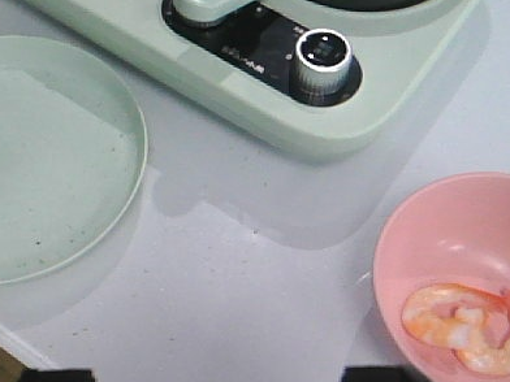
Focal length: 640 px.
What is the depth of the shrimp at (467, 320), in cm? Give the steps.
True span ≈ 4.5 cm
Endpoints: (463, 364), (471, 288)
Span in the image = √((471 − 463)² + (364 − 288)²) = 76 px
Distance from the camera = focal length × true span ÷ span in the image = 640 × 4.5 ÷ 76 = 37.9 cm
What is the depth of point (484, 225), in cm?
37.0
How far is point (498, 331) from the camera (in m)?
0.36
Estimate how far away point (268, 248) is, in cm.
39.8
